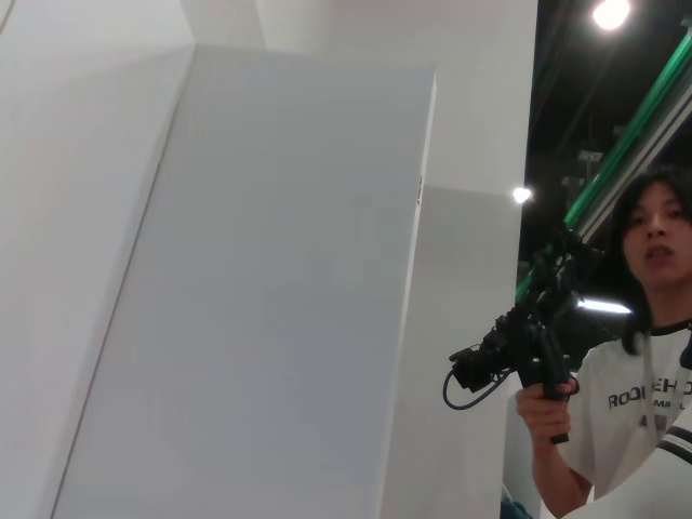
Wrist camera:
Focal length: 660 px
Depth estimate for point (x=191, y=110), please.
Answer:
101 cm
dist point (x=480, y=49) to point (x=517, y=89)?
Answer:
21 cm
point (x=480, y=49) or point (x=301, y=333) nearer to camera
Answer:
point (x=301, y=333)
what depth is point (x=307, y=38) at
Answer:
210 cm
Compute the depth of point (x=517, y=89) in camera coordinates.
Answer:
224 cm
How distant is point (x=158, y=296) from point (x=301, y=333)?
Answer:
20 cm
From the camera, how far is point (x=513, y=199)?
Answer:
206 cm
